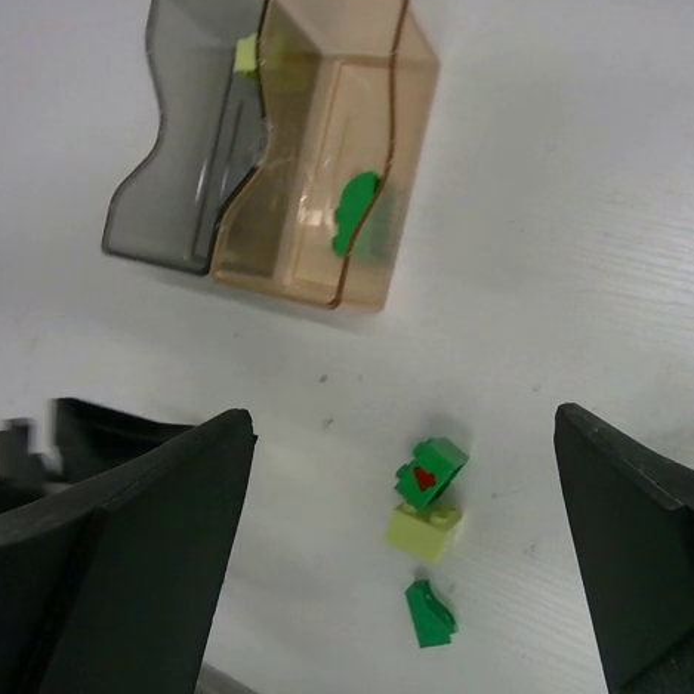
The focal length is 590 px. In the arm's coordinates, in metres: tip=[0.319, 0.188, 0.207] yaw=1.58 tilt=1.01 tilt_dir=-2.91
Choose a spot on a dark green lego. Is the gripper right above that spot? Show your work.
Dark green lego: at (438, 460)
Where the gripper would land: (523, 407)
Offset right in the picture ≈ -0.040 m
Offset up in the picture ≈ -0.028 m
Picture right, in the arm's axes = (cos(yaw), sin(yaw)) = (cos(1.58), sin(1.58)) = (-0.009, 1.000)
Picture up, in the arm's axes = (-sin(yaw), cos(yaw)) = (-1.000, -0.009)
Move = offset right × picture right + offset up × picture up = -0.040 × (-0.009, 1.000) + (-0.028) × (-1.000, -0.009) = (0.028, -0.040) m
New position = tip + move = (0.319, 0.188) + (0.028, -0.040) = (0.347, 0.148) m
Distance to move = √(0.028² + (-0.040)²) = 0.049 m
Lined up (within 0.02 m)? 0.049 ≥ 0.02, so no
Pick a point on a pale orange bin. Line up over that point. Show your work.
Pale orange bin: at (349, 65)
Where the gripper would land: (523, 407)
Offset right in the picture ≈ -0.099 m
Offset up in the picture ≈ 0.210 m
Picture right, in the arm's axes = (cos(yaw), sin(yaw)) = (cos(1.58), sin(1.58)) = (-0.009, 1.000)
Picture up, in the arm's axes = (-sin(yaw), cos(yaw)) = (-1.000, -0.009)
Move = offset right × picture right + offset up × picture up = -0.099 × (-0.009, 1.000) + 0.210 × (-1.000, -0.009) = (-0.209, -0.101) m
New position = tip + move = (0.319, 0.188) + (-0.209, -0.101) = (0.110, 0.087) m
Distance to move = √((-0.209)² + (-0.101)²) = 0.232 m
Lined up to begin with (within 0.02 m)? 0.232 ≥ 0.02, so no
